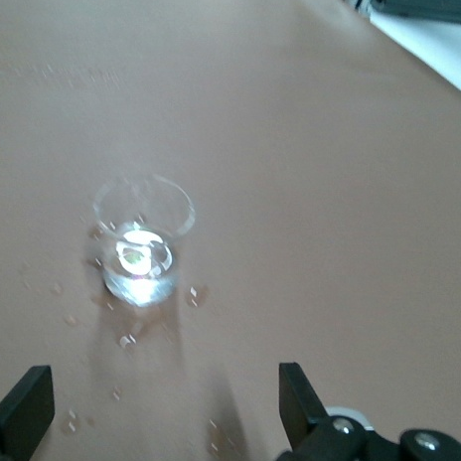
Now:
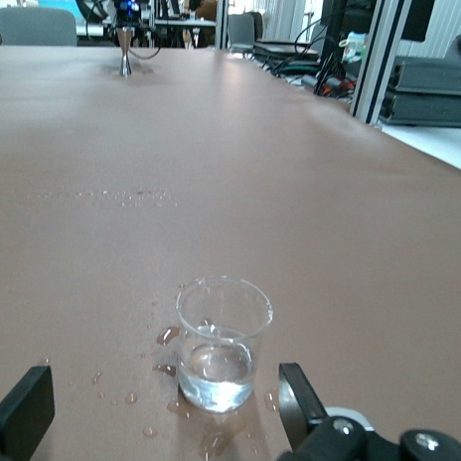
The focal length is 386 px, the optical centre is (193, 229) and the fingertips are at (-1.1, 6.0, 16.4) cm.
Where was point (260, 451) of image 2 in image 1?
[175, 342]
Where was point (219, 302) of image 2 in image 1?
[144, 201]
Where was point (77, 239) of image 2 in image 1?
[15, 122]
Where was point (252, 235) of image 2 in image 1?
[205, 130]
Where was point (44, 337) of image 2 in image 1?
out of view
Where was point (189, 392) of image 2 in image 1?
[112, 287]
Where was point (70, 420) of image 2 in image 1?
out of view
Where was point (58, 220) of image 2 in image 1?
out of view
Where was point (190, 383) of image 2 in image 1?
[112, 278]
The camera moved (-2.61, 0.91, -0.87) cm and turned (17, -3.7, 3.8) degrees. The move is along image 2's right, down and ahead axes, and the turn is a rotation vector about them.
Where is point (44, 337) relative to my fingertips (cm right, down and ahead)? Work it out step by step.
Same point in image 1: out of view, so can't triangulate
Estimated depth: about 25.3 cm
Right of the camera = (x - centre x) * depth / focal length = (44 - 193) * 25.3 / 386 = -9.8 cm
Down from the camera = (y - centre y) * depth / focal length = (337 - 229) * 25.3 / 386 = 7.1 cm
From the fingertips = (right, down, depth) - fingertips = (-9.8, 7.1, 25.3) - (-1.1, 6.0, 16.4) = (-8.7, 1.1, 8.9) cm
Between the fingers? no
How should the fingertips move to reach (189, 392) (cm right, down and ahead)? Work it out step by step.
Same point in image 1: (112, 287)
Lens distortion: small
With the camera's turn undone = (112, 287) rotated by (-17, 3.7, -3.8) degrees = (140, 417)
Shift in x = 140 - 189 = -49 px
Pixels from centre = 140 - 193 = -53 px
Depth = (focal length * move right - pixels from centre * move ahead) / shift = (386 * (-2.61) - (-53) * (-0.87)) / (-49) = (-1007.46 - 46.11) / (-49) = -1053.57 / (-49) = 21.5 cm
Right of the camera = (x - centre x) * depth / focal length = (189 - 193) * 21.5 / 386 = -0.2 cm
Down from the camera = (y - centre y) * depth / focal length = (392 - 229) * 21.5 / 386 = 9.1 cm
From the fingertips = (right, down, depth) - fingertips = (-0.2, 9.1, 21.5) - (-1.1, 6.0, 16.4) = (0.9, 3.1, 5.1) cm
Between the fingers? no
